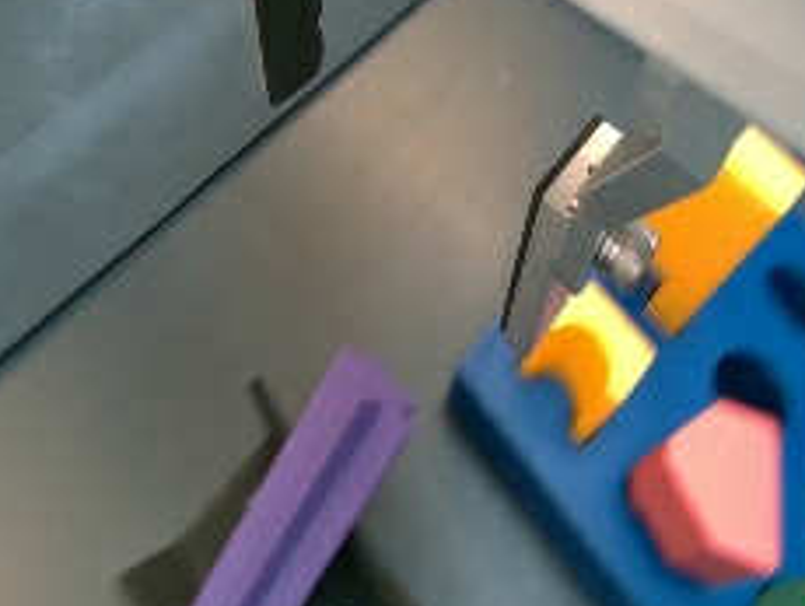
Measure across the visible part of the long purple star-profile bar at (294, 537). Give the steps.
True span ≈ 4.6 cm
Endpoints: (248, 509), (329, 558)
Span in the image = sqrt((329 - 248)^2 + (558 - 509)^2) = 95 px
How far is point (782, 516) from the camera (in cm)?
29.0
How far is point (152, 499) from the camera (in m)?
0.336
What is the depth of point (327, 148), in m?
0.433
